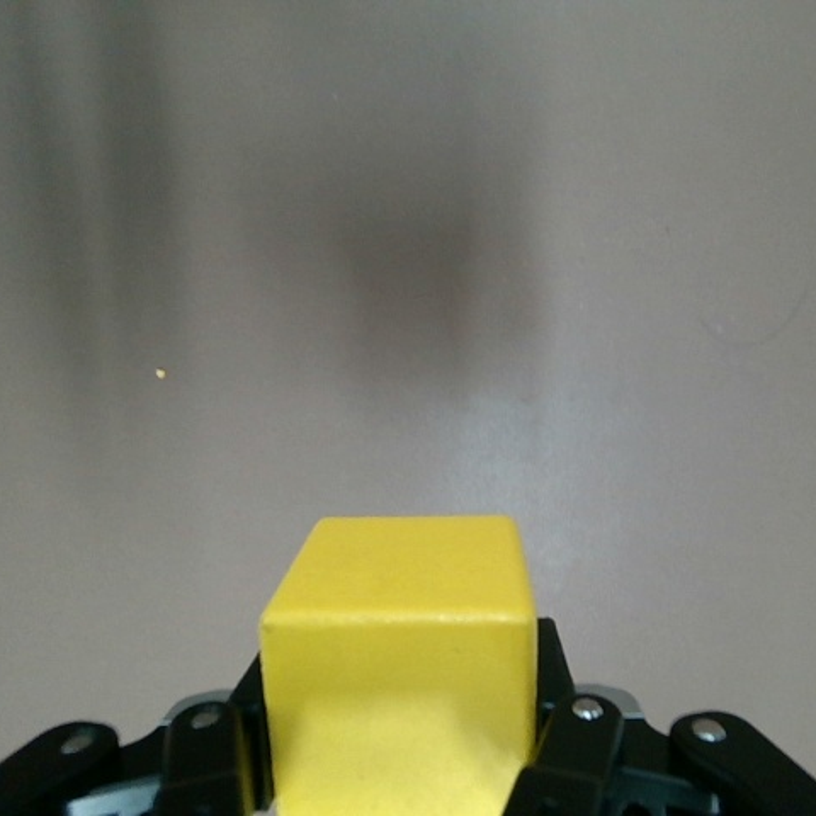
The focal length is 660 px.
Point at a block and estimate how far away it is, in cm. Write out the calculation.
Position in the image: (398, 624)
Edges: (262, 666), (534, 666)
Size in the image = 534 − 262 = 272 px
True size ≈ 4.8 cm
Distance = focal length × true size ÷ size in the image = 660 × 4.8 ÷ 272 = 11.6 cm
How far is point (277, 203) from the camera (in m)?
0.330
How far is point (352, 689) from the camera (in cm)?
11.4
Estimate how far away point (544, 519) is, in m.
0.356
